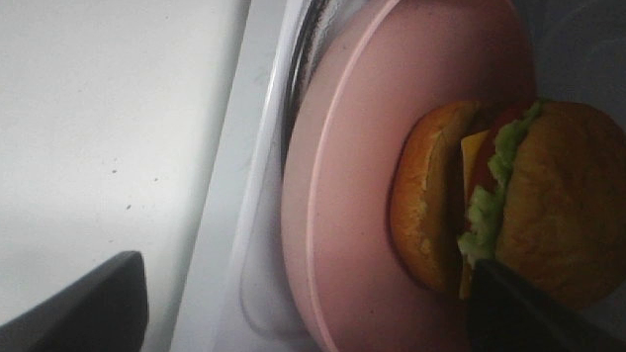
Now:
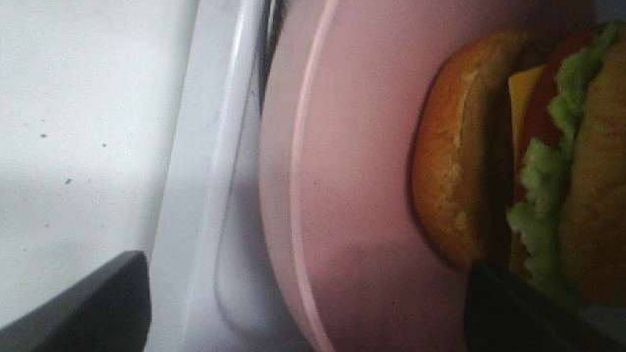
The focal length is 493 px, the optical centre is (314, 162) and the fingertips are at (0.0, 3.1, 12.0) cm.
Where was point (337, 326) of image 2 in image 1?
[333, 326]
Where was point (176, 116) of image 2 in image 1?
[213, 160]
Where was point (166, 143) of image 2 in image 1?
[203, 181]
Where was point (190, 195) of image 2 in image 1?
[222, 224]
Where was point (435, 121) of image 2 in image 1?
[408, 168]
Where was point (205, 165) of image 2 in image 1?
[236, 200]
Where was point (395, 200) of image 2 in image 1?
[377, 230]
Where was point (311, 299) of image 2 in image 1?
[317, 300]
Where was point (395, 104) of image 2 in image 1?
[380, 154]
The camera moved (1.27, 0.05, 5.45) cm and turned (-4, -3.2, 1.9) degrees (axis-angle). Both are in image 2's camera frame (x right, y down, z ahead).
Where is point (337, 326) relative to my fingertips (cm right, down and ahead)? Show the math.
In image 1: (333, 326)
Lens distortion: small
Without the rotation = (333, 326) rotated by (4, 3.2, -1.9) degrees = (365, 288)
Disparity in y = 288 - 326 = -38 px
Pixels from centre = 288 - 162 = 126 px
Depth = (focal length × move down - pixels from centre × move ahead) / disparity = (493 × 0.05 - 126 × 5.45) / (-38) = (24.65 - 686.7) / (-38) = -662.05 / (-38) = 17.4 cm
Right of the camera = (x - centre x) × depth / focal length = (337 - 314) × 17.4 / 493 = 0.8 cm
Down from the camera = (y - centre y) × depth / focal length = (326 - 162) × 17.4 / 493 = 5.8 cm
From the fingertips = (right, down, depth) - fingertips = (0.8, 5.8, 17.4) - (0.0, 3.1, 12.0) = (0.8, 2.7, 5.4) cm
Is that point where the fingertips would close? no
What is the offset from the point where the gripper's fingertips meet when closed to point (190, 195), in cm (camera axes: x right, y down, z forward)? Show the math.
In image 1: (222, 224)
Lens distortion: small
Without the rotation = (222, 224) rotated by (4, 3.2, -1.9) degrees = (252, 191)
Disparity in x = 252 - 190 = 62 px
Pixels from centre = 252 - 314 = -62 px
Depth = (focal length × move right - pixels from centre × move ahead) / disparity = (493 × 1.27 - (-62) × 5.45) / 62 = (626.11 - (-337.9)) / 62 = 964.01 / 62 = 15.5 cm
Right of the camera = (x - centre x) × depth / focal length = (190 - 314) × 15.5 / 493 = -3.9 cm
Down from the camera = (y - centre y) × depth / focal length = (195 - 162) × 15.5 / 493 = 1.0 cm
From the fingertips = (right, down, depth) - fingertips = (-3.9, 1.0, 15.5) - (0.0, 3.1, 12.0) = (-3.9, -2.1, 3.5) cm
Is that point where the fingertips would close? no
